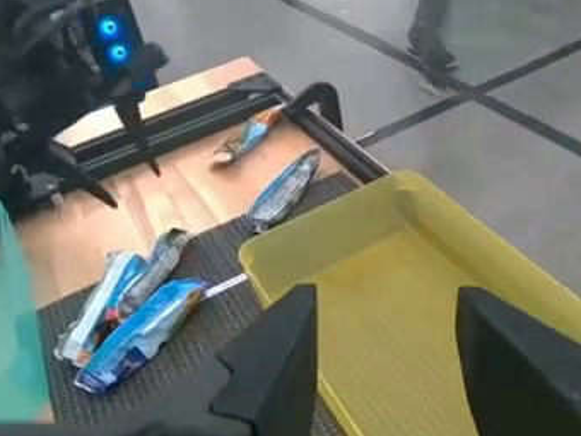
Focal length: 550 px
**Operator question: is the yellow tray located at [431, 288] to the gripper's left in this view? Yes or no?**
no

**Moving forward 46 cm along where it's aimed, does the hand stay short of the yellow tray located at [431, 288]? Yes or no?**
no

